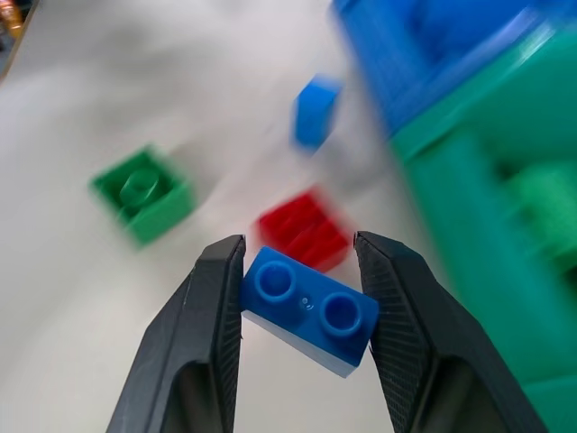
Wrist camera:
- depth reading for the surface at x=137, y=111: 9 inches
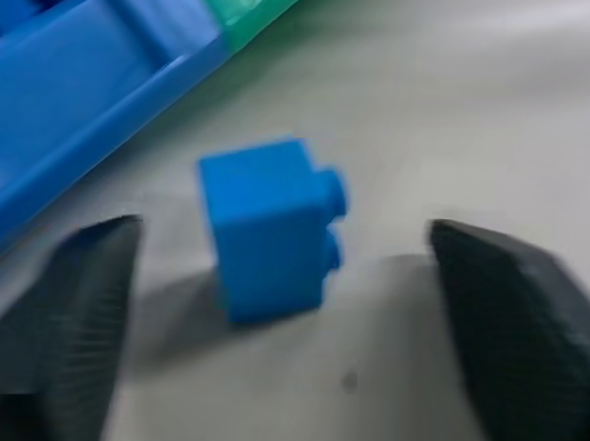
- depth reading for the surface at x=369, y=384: 4 inches
